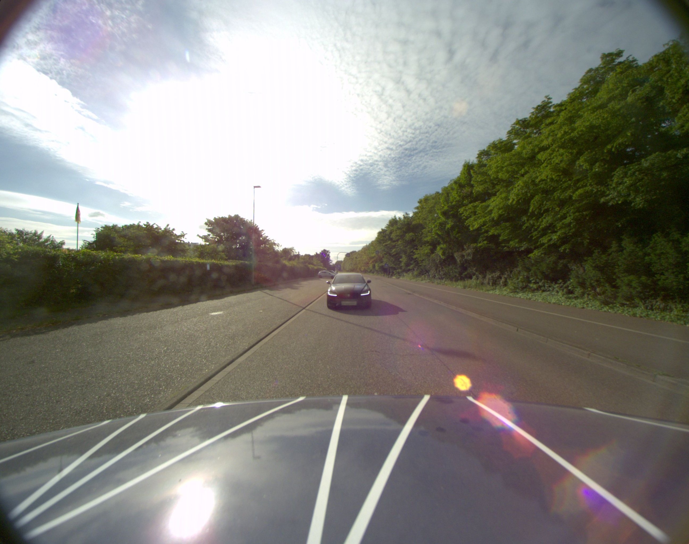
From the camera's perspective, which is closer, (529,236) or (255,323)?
(255,323)

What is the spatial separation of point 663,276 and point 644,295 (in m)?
0.73

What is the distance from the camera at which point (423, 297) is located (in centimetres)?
1561

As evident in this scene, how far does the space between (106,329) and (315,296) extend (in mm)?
10528

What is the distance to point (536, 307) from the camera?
402 inches

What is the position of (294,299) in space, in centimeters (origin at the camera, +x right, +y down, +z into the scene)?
(-298, 144, 1394)

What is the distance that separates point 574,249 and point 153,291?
66.4 ft

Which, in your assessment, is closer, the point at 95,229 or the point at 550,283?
the point at 550,283

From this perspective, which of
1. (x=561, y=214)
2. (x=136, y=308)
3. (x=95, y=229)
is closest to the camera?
(x=136, y=308)

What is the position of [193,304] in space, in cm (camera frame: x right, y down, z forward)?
(-698, 134, 1109)

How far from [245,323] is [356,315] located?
374cm

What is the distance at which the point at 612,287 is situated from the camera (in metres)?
9.43

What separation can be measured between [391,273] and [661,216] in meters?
54.1

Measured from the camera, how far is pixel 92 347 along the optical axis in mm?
4960

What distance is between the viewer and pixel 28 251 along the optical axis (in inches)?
296

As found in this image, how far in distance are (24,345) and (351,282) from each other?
10.7 metres

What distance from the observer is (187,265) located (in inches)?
514

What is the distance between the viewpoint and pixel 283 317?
8.79 m

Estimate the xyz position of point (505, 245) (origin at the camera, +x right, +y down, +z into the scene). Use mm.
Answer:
(12309, -2231, 18648)

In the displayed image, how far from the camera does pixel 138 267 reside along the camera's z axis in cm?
1034

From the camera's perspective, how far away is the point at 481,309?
1007cm

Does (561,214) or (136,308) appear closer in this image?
(136,308)

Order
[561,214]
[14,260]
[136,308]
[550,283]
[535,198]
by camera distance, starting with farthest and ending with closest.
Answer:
[550,283] → [535,198] → [561,214] → [136,308] → [14,260]
